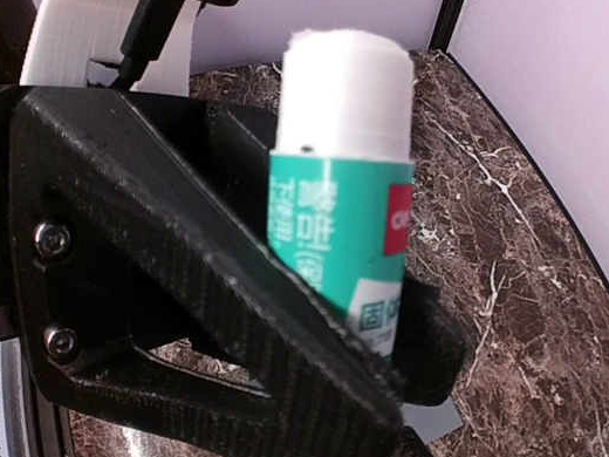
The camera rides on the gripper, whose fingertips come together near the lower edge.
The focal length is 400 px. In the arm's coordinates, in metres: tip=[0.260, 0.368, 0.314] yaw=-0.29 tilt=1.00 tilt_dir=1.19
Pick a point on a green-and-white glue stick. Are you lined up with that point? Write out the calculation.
Green-and-white glue stick: pixel (340, 229)
Spot straight below the gripper: (329, 445)
Gap right in the image ≈ -0.007 m, ignoring height (the point only appears right of the landing spot because of the viewpoint)
Gap up in the image ≈ 0.022 m
Image right, in the arm's axes = (cos(yaw), sin(yaw)) = (cos(-0.29), sin(-0.29)) = (0.958, -0.286)
Image up, in the arm's axes = (-sin(yaw), cos(yaw)) = (0.286, 0.958)
Move = gap right · image right + gap up · image up = -0.007 · (0.958, -0.286) + 0.022 · (0.286, 0.958) = (0.000, 0.023) m
Target = tip + move = (0.260, 0.368) + (0.000, 0.023) = (0.260, 0.391) m
Length of the move = √(0.000² + 0.023²) = 0.023 m
Lined up (within 0.02 m)? 0.023 ≥ 0.02, so no
